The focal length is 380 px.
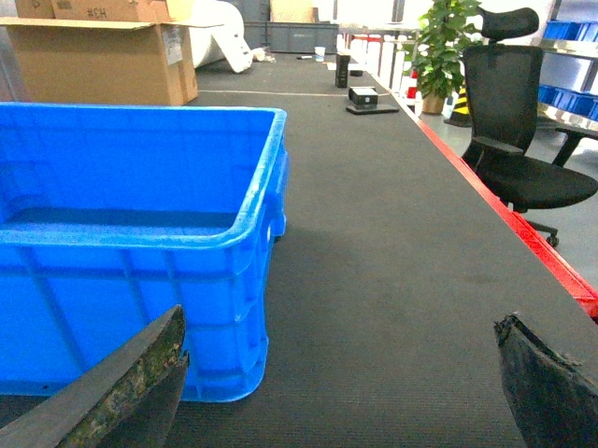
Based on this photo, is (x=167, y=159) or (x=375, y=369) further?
(x=167, y=159)

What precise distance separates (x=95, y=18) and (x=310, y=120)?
65.3cm

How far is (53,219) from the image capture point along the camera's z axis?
0.552m

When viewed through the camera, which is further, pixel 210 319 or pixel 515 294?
pixel 515 294

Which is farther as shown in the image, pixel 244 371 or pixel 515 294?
pixel 515 294

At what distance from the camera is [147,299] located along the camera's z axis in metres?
0.252

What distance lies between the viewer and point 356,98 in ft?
4.163

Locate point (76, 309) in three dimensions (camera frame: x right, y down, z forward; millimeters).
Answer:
(-159, 54, 259)

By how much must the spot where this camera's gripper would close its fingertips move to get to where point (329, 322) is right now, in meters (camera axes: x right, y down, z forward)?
(0.016, 0.075, 0.304)

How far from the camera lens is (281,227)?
0.536 metres

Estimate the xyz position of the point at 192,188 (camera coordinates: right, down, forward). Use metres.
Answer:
(-0.164, -0.063, 0.546)

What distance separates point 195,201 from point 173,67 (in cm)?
74.8

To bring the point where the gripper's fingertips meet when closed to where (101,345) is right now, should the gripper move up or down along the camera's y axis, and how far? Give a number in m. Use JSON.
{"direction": "down", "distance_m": 0.062}

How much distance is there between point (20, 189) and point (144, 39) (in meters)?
0.659

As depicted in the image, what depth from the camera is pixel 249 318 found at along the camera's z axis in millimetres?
287

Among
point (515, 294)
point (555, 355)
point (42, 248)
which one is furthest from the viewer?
point (515, 294)

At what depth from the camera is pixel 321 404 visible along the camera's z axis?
1.064 ft

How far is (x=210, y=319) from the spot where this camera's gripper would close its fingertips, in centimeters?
18.5

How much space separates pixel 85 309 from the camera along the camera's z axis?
25.9 centimetres

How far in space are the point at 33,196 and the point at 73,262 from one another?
42.4cm

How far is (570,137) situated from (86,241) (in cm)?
219.2

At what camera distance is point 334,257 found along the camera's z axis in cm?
51.2

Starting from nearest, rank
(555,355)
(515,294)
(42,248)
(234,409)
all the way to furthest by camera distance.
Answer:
(555,355), (42,248), (234,409), (515,294)

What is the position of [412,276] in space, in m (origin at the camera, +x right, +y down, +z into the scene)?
(0.136, 0.058, 0.481)

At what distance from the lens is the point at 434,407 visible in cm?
32.4

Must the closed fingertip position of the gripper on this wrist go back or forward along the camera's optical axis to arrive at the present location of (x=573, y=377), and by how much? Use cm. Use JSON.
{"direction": "back", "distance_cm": 2.5}

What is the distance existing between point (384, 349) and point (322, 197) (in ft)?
1.178
